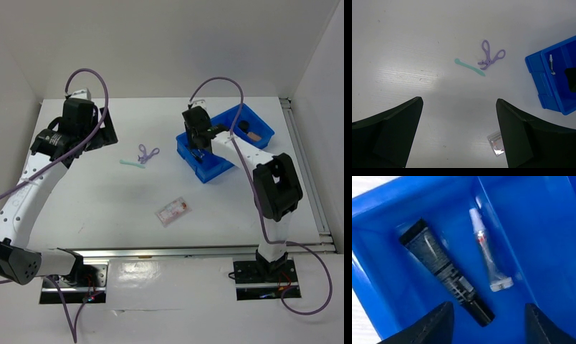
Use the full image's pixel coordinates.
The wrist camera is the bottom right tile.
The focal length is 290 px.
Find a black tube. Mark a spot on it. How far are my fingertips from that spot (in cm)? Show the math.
Where the fingertips would meet: pixel (487, 309), depth ≈ 14.9 cm
Black tube: pixel (441, 267), depth ≈ 23.1 cm
Ahead = object depth - fingertip depth = 23.1 - 14.9 = 8.2 cm
Right of the fingertips ≈ -4.0 cm
Down from the fingertips ≈ -2.3 cm
Distance = √(ahead² + right² + down²) = √(8.2² + (-4.0)² + (-2.3)²) = 9.4 cm
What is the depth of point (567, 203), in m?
0.252
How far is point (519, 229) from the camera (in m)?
0.248
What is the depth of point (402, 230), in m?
0.231
